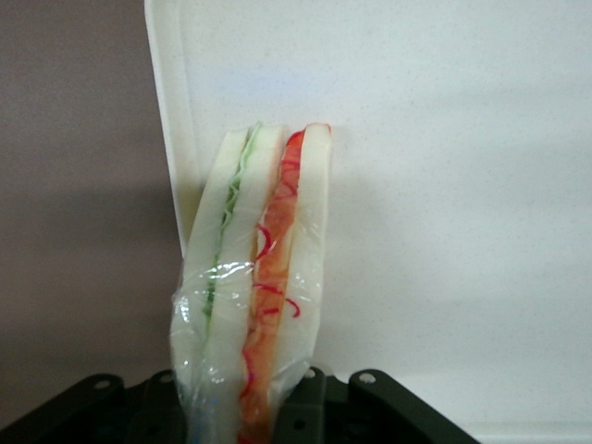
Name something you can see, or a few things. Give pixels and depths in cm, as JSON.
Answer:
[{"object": "bare table", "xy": [74, 185], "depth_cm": 18.7}, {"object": "sandwich", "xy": [254, 296], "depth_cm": 11.2}, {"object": "tray", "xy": [444, 185], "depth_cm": 17.1}]

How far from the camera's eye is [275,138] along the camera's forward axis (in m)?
0.159

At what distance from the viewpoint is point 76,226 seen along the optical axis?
192 millimetres

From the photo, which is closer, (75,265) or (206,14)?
(206,14)

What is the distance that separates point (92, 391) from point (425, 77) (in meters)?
0.171

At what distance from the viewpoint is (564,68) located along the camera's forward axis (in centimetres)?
15.6

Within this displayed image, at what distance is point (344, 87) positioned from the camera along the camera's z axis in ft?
0.534

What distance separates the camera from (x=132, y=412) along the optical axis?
0.316ft

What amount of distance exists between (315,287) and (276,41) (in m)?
0.112

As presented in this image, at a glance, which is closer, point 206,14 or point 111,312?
point 206,14

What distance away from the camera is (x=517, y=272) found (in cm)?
18.0

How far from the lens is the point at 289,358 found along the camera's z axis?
106 millimetres

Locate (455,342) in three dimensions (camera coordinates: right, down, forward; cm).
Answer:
(8.5, 6.2, 19.2)

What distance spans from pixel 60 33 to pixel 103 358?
0.175 metres

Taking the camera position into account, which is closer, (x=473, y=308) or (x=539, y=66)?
(x=539, y=66)

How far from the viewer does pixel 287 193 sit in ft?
0.446

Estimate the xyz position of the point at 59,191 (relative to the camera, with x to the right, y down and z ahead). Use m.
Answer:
(-0.126, -0.018, 0.188)

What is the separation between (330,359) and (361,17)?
171mm
